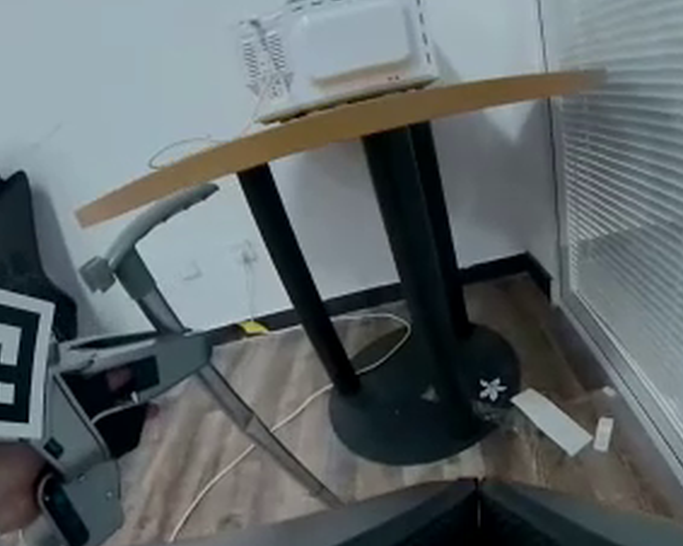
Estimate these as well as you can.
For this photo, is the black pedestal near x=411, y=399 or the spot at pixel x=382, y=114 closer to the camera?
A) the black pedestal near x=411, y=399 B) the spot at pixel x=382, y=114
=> B
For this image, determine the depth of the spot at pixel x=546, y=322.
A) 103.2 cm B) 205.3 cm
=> A
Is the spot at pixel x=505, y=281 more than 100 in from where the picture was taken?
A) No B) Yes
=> A
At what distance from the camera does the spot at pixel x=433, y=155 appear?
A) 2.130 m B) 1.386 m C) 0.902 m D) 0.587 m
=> C
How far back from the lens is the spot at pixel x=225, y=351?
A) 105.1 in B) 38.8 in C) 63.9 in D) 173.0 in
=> C
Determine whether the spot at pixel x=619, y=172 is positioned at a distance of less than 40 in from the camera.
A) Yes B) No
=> A
